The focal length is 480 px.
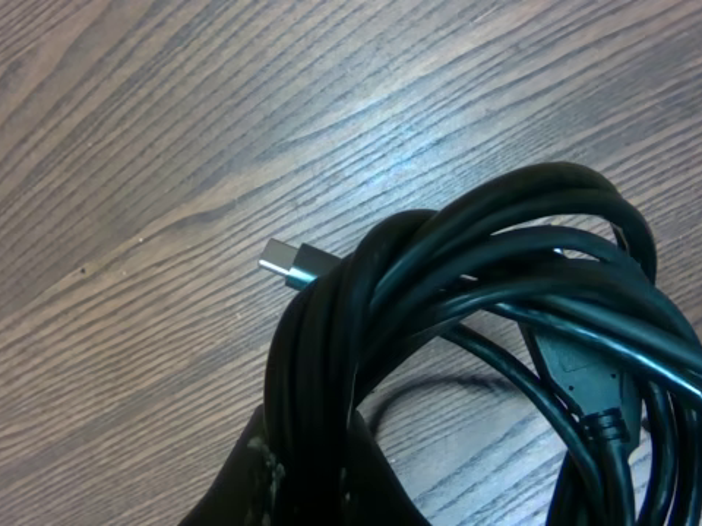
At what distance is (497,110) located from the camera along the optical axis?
8.94 inches

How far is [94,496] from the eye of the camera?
9.49 inches

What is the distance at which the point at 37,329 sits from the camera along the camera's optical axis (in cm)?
24.4

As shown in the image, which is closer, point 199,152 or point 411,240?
point 411,240

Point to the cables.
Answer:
[478, 278]

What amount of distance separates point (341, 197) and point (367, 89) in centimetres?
5.4

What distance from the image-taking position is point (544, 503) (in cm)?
22.5

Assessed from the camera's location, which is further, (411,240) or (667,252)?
(667,252)

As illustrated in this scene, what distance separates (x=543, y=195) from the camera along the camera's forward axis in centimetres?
9.7

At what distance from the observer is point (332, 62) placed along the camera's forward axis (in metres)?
0.233

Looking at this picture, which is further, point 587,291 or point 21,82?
point 21,82

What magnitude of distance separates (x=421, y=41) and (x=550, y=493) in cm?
22.1

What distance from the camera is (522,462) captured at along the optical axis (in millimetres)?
226

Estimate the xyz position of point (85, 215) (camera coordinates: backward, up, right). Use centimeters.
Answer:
(-24.2, 2.5, -14.1)

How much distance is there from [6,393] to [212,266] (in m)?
0.137

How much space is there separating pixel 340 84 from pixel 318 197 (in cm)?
5.7

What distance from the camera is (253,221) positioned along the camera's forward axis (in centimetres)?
23.6

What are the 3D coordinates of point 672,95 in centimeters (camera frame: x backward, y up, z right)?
(-22.2, 7.5, 14.4)
